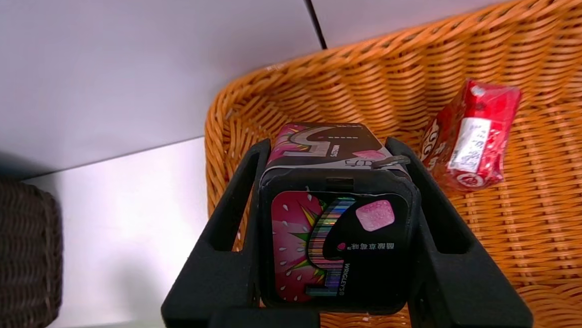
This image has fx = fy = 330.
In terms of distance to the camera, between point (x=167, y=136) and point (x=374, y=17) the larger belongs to point (x=167, y=136).
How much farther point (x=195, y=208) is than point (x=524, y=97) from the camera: 8.0 cm.
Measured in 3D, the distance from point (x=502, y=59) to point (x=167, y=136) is 28.2 cm.
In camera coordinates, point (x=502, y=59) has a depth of 20.6 cm.
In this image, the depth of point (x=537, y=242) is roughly 22.1 cm.
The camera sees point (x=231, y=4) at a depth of 16.9 cm.
